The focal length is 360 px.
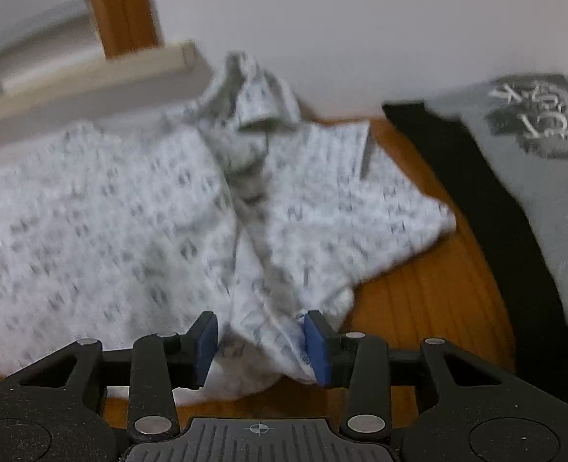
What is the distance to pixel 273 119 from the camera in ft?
1.06

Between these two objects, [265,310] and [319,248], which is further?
[319,248]

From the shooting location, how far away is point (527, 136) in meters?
0.23

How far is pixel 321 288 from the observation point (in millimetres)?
181

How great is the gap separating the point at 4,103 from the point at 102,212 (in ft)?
0.98

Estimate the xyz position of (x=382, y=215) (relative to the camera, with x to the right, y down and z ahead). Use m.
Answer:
(0.062, -0.010, 0.220)

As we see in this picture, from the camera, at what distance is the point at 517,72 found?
14.88 inches

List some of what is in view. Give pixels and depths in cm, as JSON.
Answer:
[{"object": "folded grey T-shirt", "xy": [544, 151], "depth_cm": 21.1}, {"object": "shirt", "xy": [84, 224], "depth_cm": 25.1}, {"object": "black garment", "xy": [471, 200], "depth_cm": 21.6}]

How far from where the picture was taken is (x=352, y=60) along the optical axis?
388 mm

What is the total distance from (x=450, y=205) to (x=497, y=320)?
105 mm

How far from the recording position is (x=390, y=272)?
202 mm

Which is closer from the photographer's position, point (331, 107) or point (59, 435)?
point (59, 435)

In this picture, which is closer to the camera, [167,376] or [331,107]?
[167,376]

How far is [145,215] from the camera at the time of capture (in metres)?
0.24

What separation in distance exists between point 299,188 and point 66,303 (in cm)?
17.5

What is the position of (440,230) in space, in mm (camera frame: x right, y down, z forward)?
(96, 0, 206)

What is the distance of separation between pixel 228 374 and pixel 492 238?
163 mm

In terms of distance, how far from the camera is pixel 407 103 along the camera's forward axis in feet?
1.18
